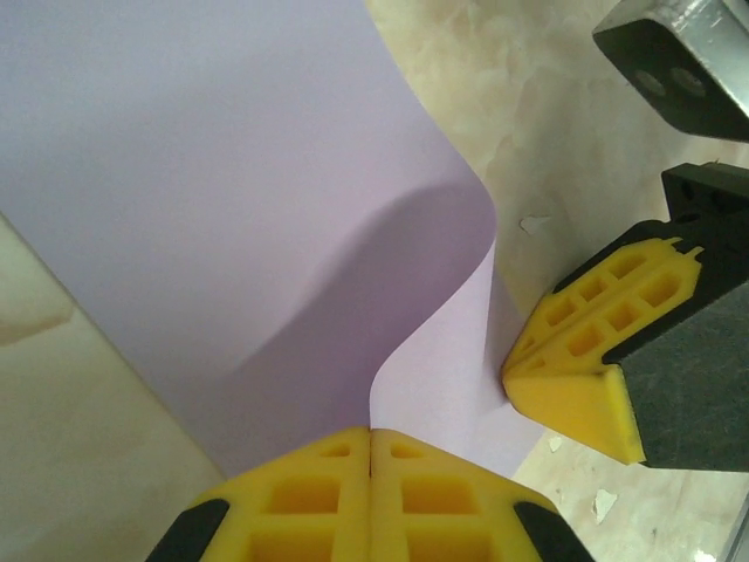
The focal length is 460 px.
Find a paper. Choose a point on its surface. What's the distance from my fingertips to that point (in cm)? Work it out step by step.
Where the fingertips would meet: at (370, 453), depth ≈ 9.4 cm
Paper: at (229, 175), depth ≈ 10.3 cm
Ahead = object depth − fingertip depth = 10.3 − 9.4 = 0.9 cm
Right of the fingertips ≈ -3.1 cm
Down from the fingertips ≈ -5.9 cm
Distance = √(ahead² + right² + down²) = √(0.9² + (-3.1)² + (-5.9)²) = 6.7 cm
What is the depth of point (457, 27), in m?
0.139
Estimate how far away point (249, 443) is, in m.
0.105
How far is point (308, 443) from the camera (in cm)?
11.2
